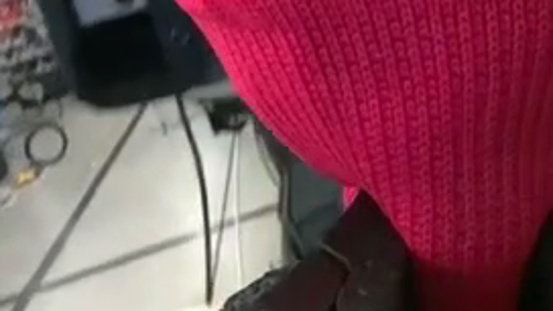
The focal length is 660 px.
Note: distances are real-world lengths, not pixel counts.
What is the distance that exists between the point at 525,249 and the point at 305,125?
31 millimetres

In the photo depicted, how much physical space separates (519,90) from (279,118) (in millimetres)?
31

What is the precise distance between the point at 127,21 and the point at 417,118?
134 millimetres

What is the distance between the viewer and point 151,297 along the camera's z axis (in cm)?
265.4

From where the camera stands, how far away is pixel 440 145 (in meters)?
0.077

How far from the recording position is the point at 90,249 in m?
3.215

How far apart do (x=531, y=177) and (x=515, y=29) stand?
0.019 m

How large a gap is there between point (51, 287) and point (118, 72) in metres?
3.002

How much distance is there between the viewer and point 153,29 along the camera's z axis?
19.3 cm

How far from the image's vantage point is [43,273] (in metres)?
3.166

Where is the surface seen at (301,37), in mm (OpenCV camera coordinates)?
(3, -14, 78)

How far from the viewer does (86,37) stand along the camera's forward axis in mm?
196

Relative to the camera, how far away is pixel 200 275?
2.662 m

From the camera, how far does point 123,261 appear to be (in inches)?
117.95

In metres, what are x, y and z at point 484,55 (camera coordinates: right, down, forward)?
(0.024, -0.011, 0.073)

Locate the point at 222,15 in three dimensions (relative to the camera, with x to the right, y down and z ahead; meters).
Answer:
(-0.006, -0.017, 0.082)

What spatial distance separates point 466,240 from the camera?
8.0 centimetres

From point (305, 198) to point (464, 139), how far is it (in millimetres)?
470
